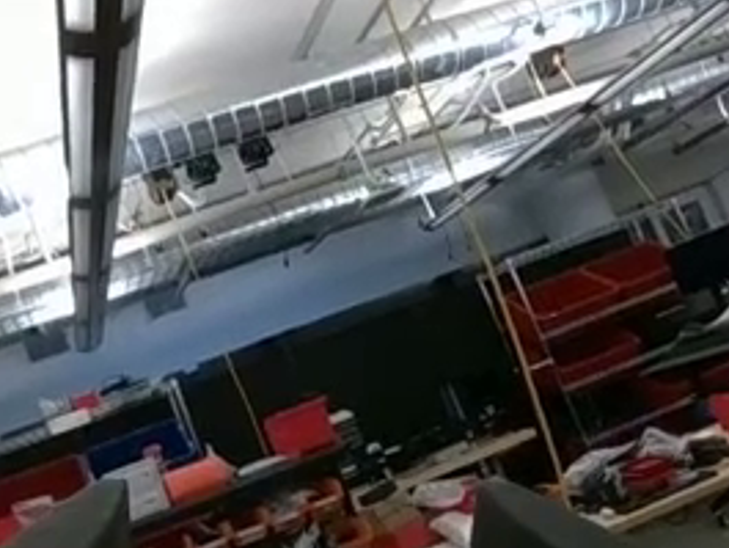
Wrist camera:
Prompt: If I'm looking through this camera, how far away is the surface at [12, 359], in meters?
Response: ~4.94 m

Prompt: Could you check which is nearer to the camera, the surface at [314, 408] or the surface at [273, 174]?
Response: the surface at [314, 408]

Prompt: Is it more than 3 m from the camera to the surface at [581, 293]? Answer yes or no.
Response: yes

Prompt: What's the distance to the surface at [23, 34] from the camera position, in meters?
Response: ~3.34 m

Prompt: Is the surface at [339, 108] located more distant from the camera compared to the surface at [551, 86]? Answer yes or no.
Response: no

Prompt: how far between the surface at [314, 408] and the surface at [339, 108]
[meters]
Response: ~2.49 m

